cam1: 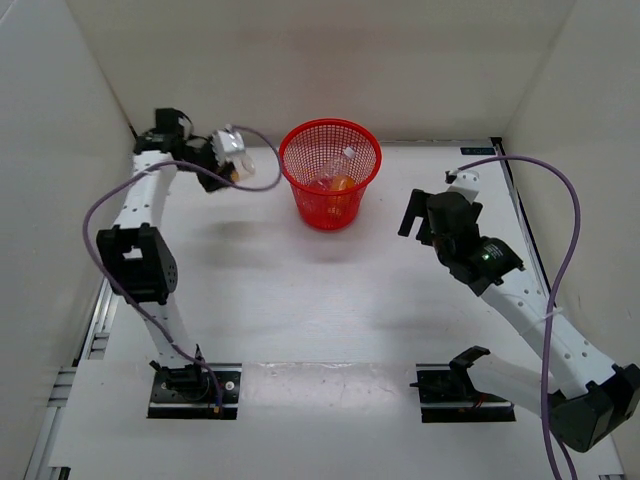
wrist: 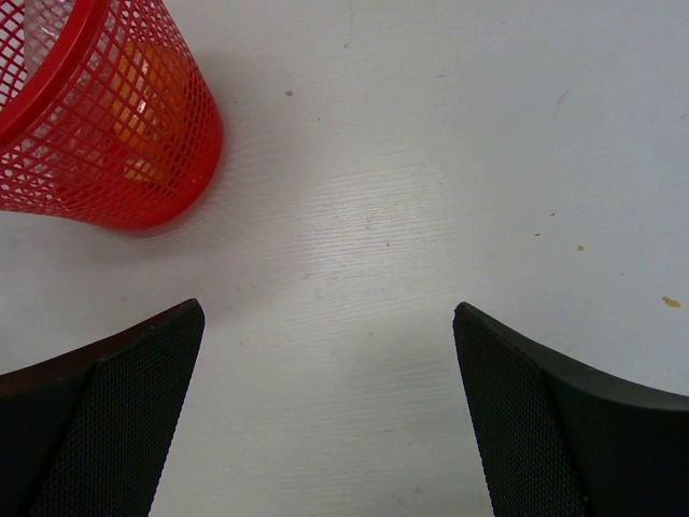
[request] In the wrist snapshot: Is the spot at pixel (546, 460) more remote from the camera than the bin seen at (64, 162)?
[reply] No.
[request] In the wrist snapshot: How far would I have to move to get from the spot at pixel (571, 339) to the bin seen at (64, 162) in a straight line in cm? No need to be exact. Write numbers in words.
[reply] Thirty-eight centimetres.
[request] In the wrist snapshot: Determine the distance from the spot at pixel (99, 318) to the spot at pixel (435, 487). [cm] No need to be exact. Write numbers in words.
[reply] Thirty-four centimetres.
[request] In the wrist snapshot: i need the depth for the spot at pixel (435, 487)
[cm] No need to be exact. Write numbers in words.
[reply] Thirty-four centimetres.
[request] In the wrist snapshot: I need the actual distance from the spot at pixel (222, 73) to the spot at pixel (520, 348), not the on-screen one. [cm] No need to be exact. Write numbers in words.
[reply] Forty-two centimetres.
